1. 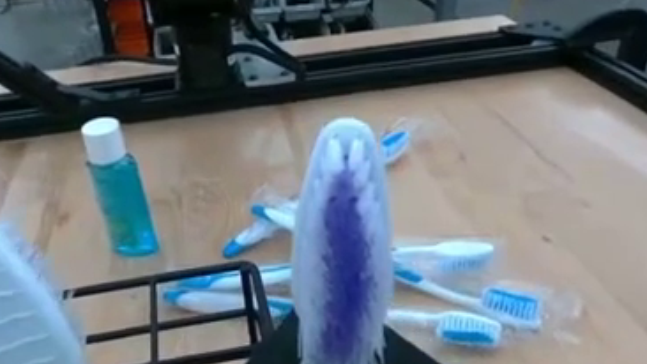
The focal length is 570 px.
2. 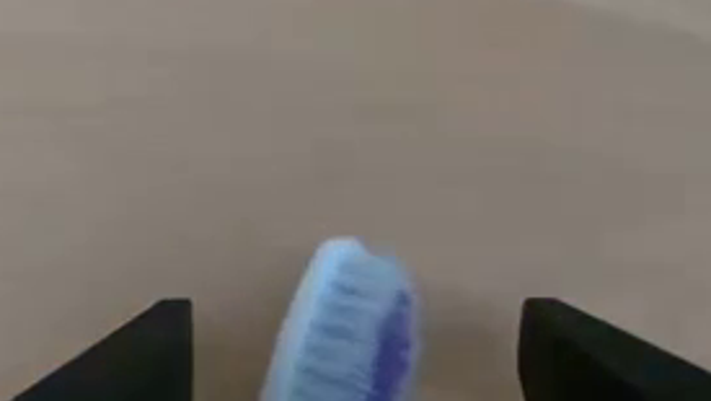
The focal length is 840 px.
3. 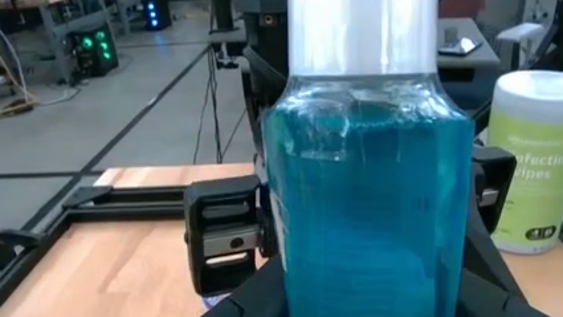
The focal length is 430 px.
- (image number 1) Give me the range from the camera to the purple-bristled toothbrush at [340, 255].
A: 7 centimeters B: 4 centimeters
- A
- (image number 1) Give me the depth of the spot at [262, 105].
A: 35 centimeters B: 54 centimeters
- B
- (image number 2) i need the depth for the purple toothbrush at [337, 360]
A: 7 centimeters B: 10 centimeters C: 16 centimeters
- B
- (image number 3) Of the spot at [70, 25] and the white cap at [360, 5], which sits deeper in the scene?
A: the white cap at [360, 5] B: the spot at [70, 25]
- B
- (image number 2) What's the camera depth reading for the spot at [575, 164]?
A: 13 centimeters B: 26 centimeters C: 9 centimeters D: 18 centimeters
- A
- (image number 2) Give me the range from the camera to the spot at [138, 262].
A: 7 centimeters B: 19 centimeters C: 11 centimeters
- C
